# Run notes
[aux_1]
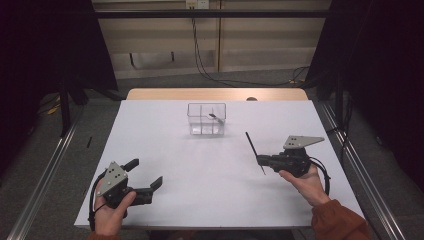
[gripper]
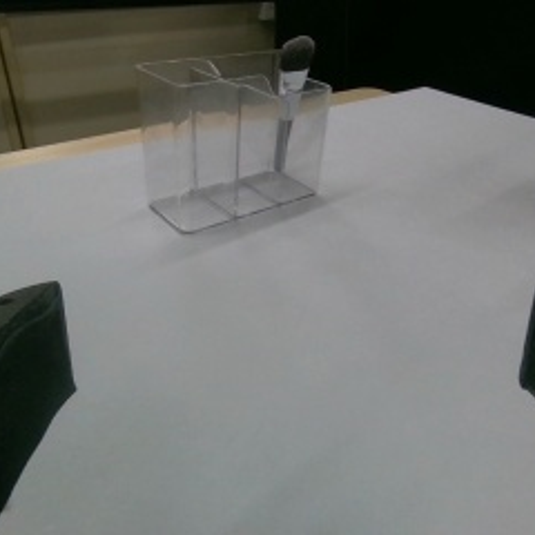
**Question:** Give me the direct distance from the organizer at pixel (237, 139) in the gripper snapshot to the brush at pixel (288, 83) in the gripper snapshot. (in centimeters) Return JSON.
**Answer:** {"estimate_cm": 5.2}

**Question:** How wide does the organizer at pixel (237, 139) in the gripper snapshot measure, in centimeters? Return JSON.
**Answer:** {"estimate_cm": 13.5}

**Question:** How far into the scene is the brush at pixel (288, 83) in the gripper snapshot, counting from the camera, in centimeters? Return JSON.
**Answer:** {"estimate_cm": 32.1}

